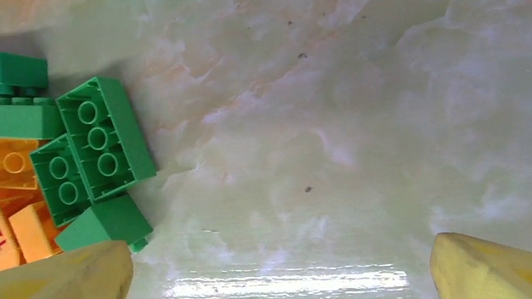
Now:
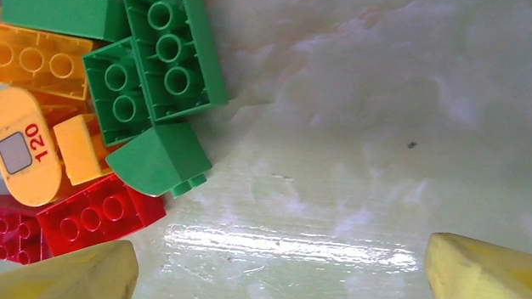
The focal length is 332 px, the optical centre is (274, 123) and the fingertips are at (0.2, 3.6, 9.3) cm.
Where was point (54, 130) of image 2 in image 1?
[9, 220]
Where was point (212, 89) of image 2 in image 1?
[136, 168]
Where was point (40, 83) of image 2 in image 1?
out of view
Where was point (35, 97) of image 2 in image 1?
out of view
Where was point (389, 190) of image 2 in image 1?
[298, 230]
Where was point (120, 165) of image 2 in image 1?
[66, 243]
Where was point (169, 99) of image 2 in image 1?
[104, 180]
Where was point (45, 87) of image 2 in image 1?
[2, 182]
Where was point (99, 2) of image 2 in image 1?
[36, 110]
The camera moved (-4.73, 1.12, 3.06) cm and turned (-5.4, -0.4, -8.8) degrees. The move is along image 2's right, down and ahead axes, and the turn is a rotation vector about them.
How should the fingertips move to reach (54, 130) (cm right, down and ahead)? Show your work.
In image 1: (9, 220)
Lens distortion: small
Without the rotation = (9, 220) rotated by (5.4, 0.4, 8.8) degrees = (8, 146)
Shift in x = 8 − 54 = -46 px
Pixels from centre = 8 − 274 = -266 px
Depth = (focal length × move right − pixels from centre × move ahead) ÷ shift = (332 × (-4.73) − (-266) × 3.06) ÷ (-46) = (-1570.36 − (-813.96)) ÷ (-46) = -756.4 ÷ (-46) = 16.4 cm
Right of the camera = (x − centre x) × depth ÷ focal length = (54 − 274) × 16.4 ÷ 332 = -10.9 cm
Down from the camera = (y − centre y) × depth ÷ focal length = (130 − 123) × 16.4 ÷ 332 = 0.3 cm
From the fingertips = (right, down, depth) − fingertips = (-10.9, 0.3, 16.4) − (0.2, 3.6, 9.3) = (-11.1, -3.3, 7.1) cm
Would closing now pinch that exact spot? no
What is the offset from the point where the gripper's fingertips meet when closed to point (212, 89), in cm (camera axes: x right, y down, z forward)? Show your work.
In image 1: (136, 168)
Lens distortion: small
Without the rotation = (136, 168) rotated by (5.4, 0.4, 8.8) degrees = (137, 115)
Shift in x = 137 − 212 = -75 px
Pixels from centre = 137 − 274 = -137 px
Depth = (focal length × move right − pixels from centre × move ahead) ÷ shift = (332 × (-4.73) − (-137) × 3.06) ÷ (-75) = (-1570.36 − (-419.22)) ÷ (-75) = -1151.14 ÷ (-75) = 15.3 cm
Right of the camera = (x − centre x) × depth ÷ focal length = (212 − 274) × 15.3 ÷ 332 = -2.9 cm
Down from the camera = (y − centre y) × depth ÷ focal length = (89 − 123) × 15.3 ÷ 332 = -1.6 cm
From the fingertips = (right, down, depth) − fingertips = (-2.9, -1.6, 15.3) − (0.2, 3.6, 9.3) = (-3.1, -5.2, 6.0) cm
Would closing now pinch that exact spot? no
